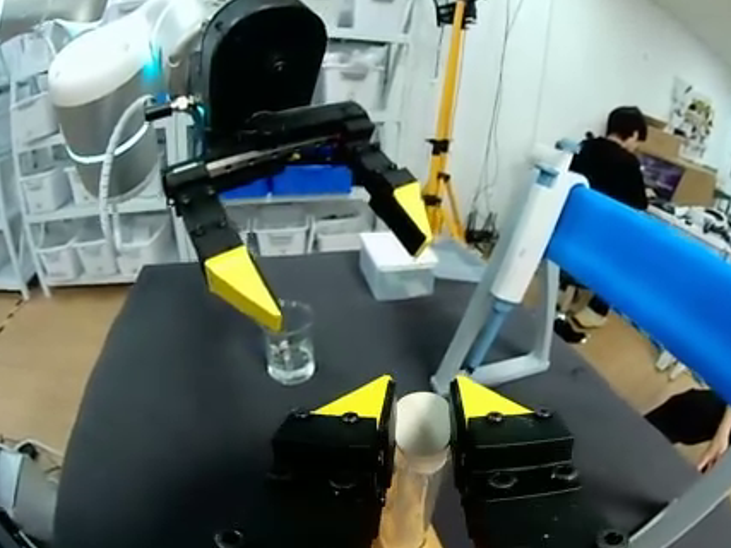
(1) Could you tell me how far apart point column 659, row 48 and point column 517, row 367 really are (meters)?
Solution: 4.024
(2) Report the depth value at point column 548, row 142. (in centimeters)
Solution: 251.3
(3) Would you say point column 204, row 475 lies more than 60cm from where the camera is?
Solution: no
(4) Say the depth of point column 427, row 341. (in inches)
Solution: 19.5
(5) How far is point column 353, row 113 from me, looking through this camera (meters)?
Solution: 0.213
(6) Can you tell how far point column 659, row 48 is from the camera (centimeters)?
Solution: 219.1
